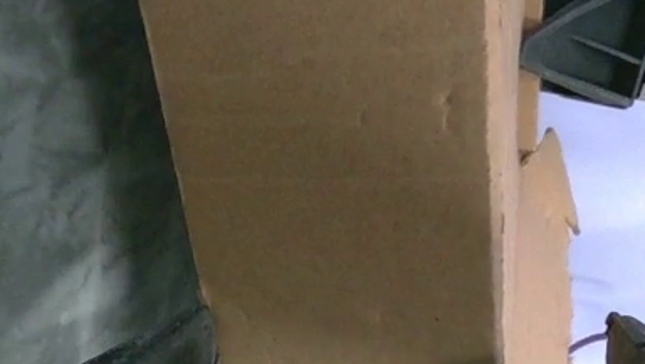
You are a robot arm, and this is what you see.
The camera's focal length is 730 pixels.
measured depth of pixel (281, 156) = 0.13 m
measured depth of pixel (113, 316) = 0.19 m
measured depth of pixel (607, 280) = 0.75 m
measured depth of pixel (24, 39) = 0.16 m
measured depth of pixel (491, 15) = 0.11 m
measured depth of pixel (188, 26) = 0.13 m
